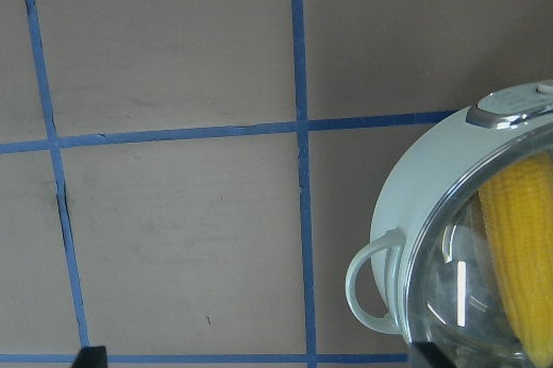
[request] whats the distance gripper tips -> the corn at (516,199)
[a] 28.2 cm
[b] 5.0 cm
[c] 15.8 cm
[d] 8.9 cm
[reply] [a] 28.2 cm
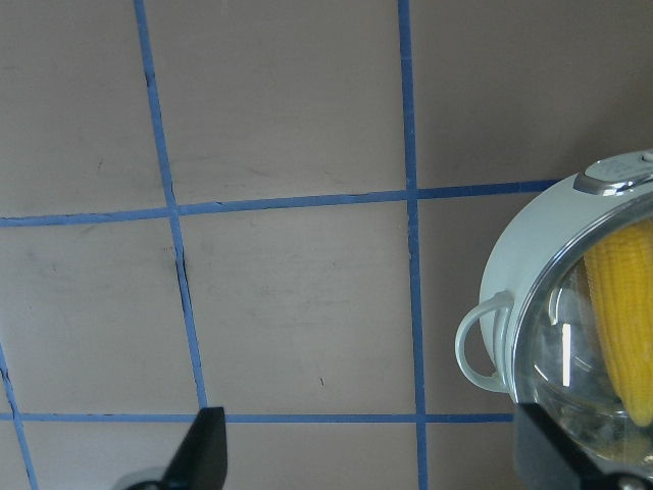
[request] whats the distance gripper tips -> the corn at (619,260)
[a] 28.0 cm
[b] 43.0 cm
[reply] [a] 28.0 cm
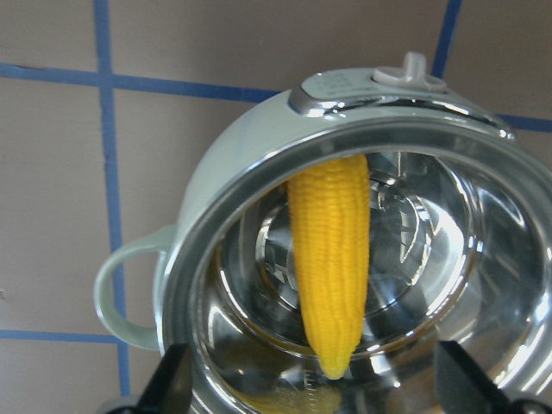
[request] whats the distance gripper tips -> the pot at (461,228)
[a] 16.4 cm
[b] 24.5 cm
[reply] [a] 16.4 cm
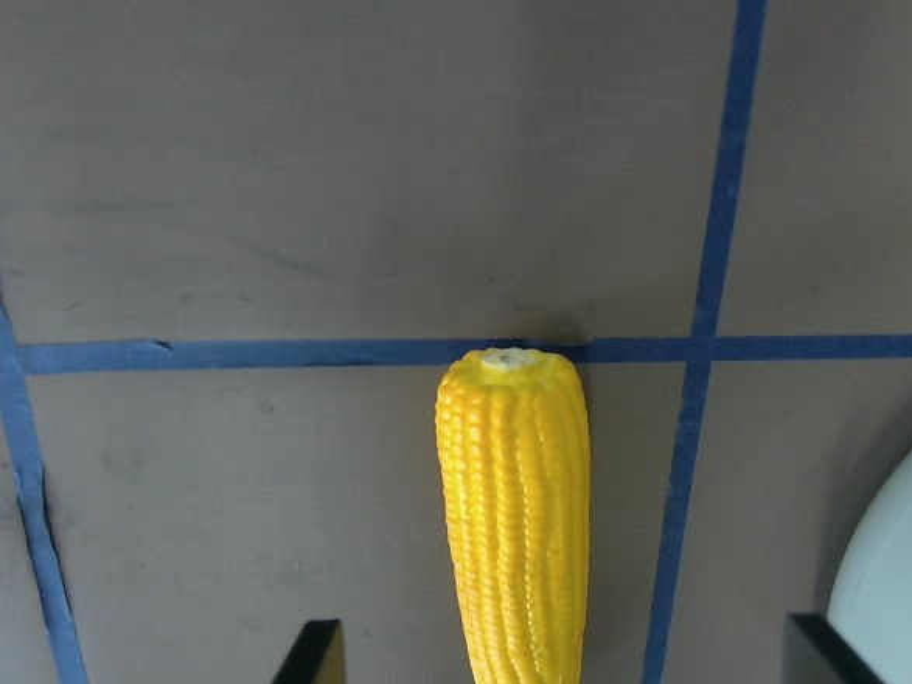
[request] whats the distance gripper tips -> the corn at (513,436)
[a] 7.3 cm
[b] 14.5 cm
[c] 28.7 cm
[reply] [a] 7.3 cm
